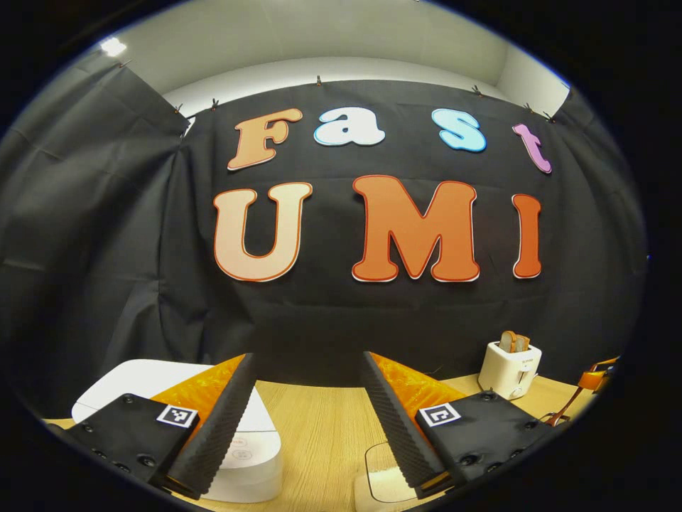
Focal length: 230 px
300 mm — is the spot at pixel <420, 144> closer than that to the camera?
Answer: No.
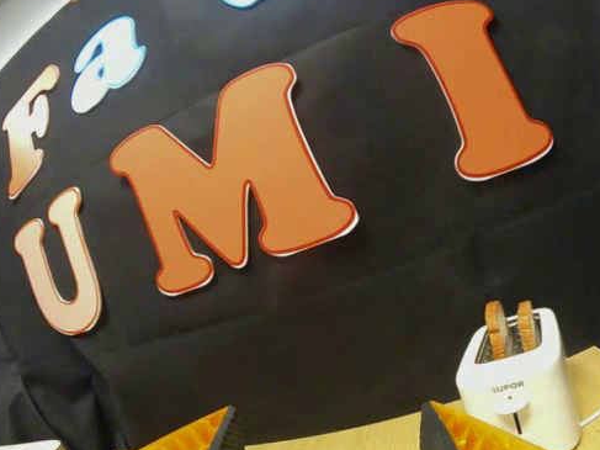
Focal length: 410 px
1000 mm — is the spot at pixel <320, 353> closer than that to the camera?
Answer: Yes.
